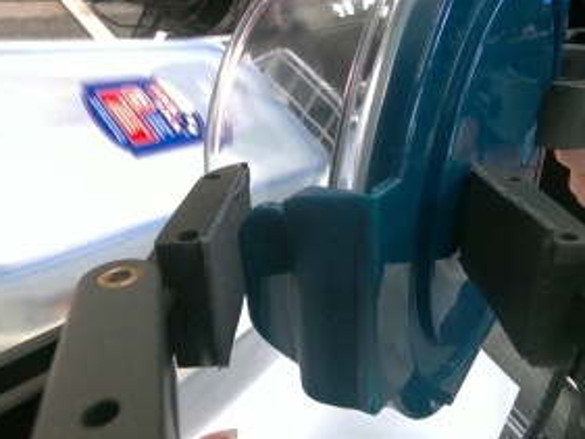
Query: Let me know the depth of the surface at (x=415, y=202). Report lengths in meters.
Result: Estimated at 0.094 m.
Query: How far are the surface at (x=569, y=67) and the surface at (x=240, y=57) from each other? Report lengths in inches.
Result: My estimate is 6.3 in.
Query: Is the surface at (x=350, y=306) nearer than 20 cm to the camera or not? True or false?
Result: true
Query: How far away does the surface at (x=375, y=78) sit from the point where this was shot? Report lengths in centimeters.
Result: I'd estimate 8.8 cm.
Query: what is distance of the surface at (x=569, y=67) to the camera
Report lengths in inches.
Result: 7.9 in or so.
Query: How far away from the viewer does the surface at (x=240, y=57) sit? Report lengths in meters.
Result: It's about 0.142 m away.
